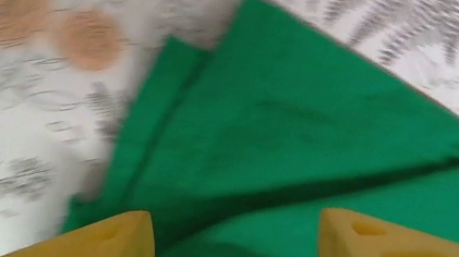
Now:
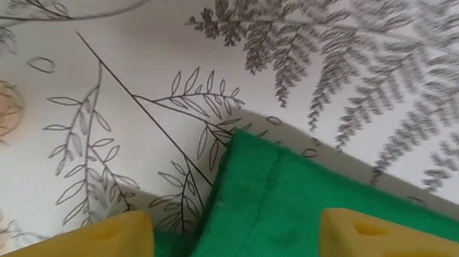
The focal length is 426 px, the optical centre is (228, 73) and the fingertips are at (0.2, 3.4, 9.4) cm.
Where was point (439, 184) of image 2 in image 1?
[389, 61]
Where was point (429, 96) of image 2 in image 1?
[380, 4]
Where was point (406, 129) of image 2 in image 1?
[367, 21]
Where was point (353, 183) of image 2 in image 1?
[334, 47]
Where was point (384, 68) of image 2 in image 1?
out of view
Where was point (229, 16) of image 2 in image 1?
out of view
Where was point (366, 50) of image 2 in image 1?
out of view
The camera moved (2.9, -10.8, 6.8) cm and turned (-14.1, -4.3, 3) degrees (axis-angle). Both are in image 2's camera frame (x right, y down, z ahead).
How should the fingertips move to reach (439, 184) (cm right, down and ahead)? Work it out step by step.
In image 1: (389, 61)
Lens distortion: small
Corrected for the turn = (389, 61) rotated by (14.1, 4.3, -3) degrees = (431, -59)
Disparity in y = -59 - 184 = -243 px
Pixels from centre = -59 - 73 = -132 px
Depth = (focal length · move down - pixels from centre · move ahead) / disparity = (426 · (-10.8) - (-132) · 6.8) / (-243) = (-4600.8 - (-897.6)) / (-243) = -3703.2 / (-243) = 15.2 cm
Right of the camera = (x - centre x) · depth / focal length = (439 - 228) · 15.2 / 426 = 7.5 cm
Down from the camera = (y - centre y) · depth / focal length = (184 - 73) · 15.2 / 426 = 4.0 cm
From the fingertips = (right, down, depth) - fingertips = (7.5, 4.0, 15.2) - (0.2, 3.4, 9.4) = (7.3, 0.6, 5.8) cm
Would the fingertips close on that exact spot? no
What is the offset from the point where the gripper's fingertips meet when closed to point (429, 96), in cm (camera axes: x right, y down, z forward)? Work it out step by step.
In image 1: (380, 4)
Lens distortion: small
Corrected for the turn = (380, 4) rotated by (14.1, 4.3, -3) degrees = (424, -125)
Disparity in y = -125 - 96 = -221 px
Pixels from centre = -125 - 73 = -198 px
Depth = (focal length · move down - pixels from centre · move ahead) / disparity = (426 · (-10.8) - (-198) · 6.8) / (-221) = (-4600.8 - (-1346.4)) / (-221) = -3254.4 / (-221) = 14.7 cm
Right of the camera = (x - centre x) · depth / focal length = (429 - 228) · 14.7 / 426 = 6.9 cm
Down from the camera = (y - centre y) · depth / focal length = (96 - 73) · 14.7 / 426 = 0.8 cm
From the fingertips = (right, down, depth) - fingertips = (6.9, 0.8, 14.7) - (0.2, 3.4, 9.4) = (6.7, -2.6, 5.3) cm
Would the fingertips close on that exact spot? no
